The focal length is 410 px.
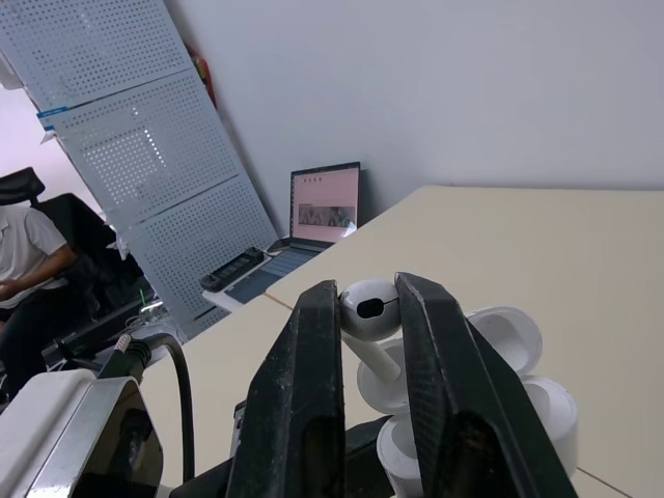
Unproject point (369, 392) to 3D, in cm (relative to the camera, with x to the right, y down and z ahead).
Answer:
(1.0, 3.7, 10.6)

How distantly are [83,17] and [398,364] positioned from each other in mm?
1481

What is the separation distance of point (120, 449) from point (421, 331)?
3.44 inches

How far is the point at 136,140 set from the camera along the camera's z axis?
1282mm

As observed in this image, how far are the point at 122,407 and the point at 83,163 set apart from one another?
1.351m

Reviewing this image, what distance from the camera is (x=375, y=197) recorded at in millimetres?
984

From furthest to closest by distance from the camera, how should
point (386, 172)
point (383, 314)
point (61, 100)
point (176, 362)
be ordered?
point (61, 100) → point (386, 172) → point (176, 362) → point (383, 314)

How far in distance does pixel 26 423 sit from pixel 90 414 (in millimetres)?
14

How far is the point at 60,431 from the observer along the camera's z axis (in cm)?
9.6

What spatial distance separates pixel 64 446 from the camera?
9.2 centimetres

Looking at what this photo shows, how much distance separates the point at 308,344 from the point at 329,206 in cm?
97.2

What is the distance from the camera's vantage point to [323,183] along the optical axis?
105.4 centimetres

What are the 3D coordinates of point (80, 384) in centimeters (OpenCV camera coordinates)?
(-7.0, 3.7, 11.1)

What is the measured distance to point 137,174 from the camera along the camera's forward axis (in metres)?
1.297

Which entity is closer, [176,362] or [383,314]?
[383,314]

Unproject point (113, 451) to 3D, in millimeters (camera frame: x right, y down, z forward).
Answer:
(-56, 51, 102)

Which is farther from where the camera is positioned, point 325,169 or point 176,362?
point 325,169

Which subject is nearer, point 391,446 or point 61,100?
point 391,446

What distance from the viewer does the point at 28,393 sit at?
109mm

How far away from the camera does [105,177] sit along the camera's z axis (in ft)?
4.112

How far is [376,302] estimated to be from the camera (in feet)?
0.317

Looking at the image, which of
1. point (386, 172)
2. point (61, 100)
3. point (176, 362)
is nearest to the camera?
point (176, 362)

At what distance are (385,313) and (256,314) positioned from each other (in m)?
0.582
